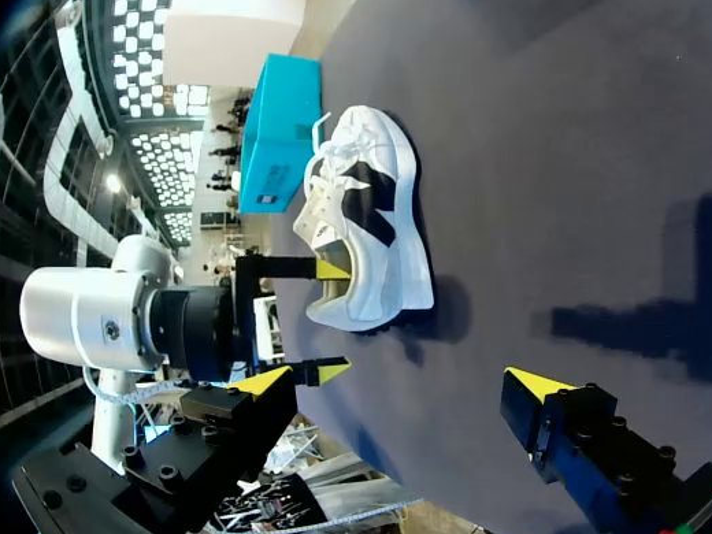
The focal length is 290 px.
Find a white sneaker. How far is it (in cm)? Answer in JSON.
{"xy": [355, 222], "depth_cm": 27.6}
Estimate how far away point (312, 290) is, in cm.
62.3
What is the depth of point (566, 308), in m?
0.187
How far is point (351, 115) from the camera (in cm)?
32.2
